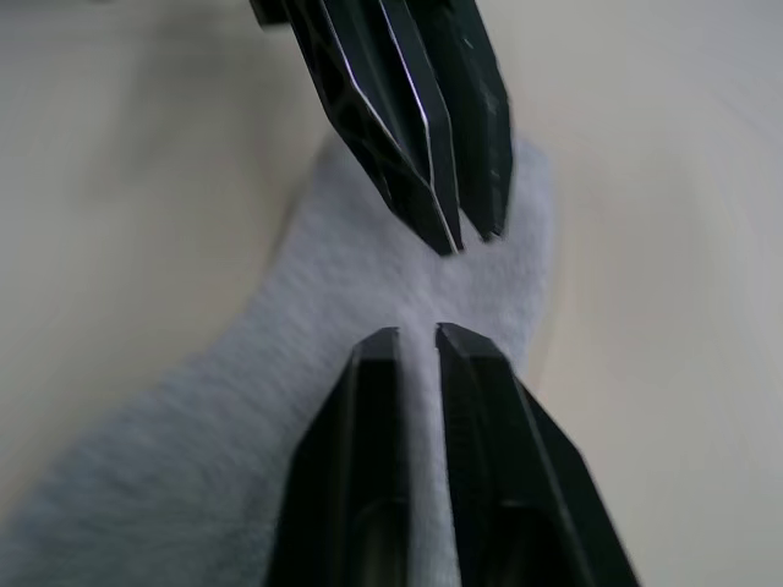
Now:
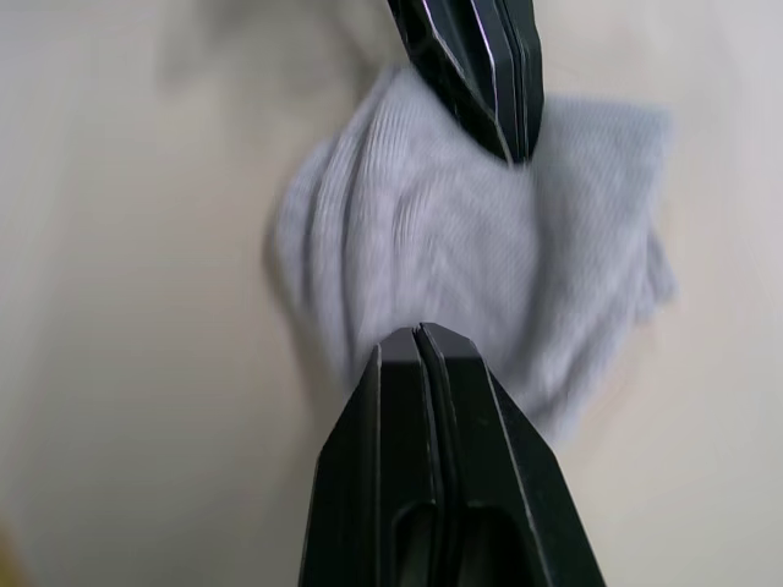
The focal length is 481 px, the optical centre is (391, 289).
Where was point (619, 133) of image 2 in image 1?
hidden
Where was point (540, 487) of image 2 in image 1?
on the gripper
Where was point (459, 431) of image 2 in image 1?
on the gripper
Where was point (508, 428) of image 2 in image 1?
on the gripper
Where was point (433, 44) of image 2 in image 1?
moved
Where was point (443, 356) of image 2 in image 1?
on the gripper
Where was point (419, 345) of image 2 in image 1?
on the gripper
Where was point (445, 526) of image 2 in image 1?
on the gripper
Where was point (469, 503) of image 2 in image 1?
on the gripper
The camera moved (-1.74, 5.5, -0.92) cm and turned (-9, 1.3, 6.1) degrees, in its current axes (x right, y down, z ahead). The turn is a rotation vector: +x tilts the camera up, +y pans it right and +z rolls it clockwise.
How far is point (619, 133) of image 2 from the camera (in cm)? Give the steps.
Same point in image 1: hidden, so can't triangulate
Depth ≈ 11.4 cm
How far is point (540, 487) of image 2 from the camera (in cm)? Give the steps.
Same point in image 1: it moves with the camera, so can't triangulate
Depth ≈ 5.9 cm
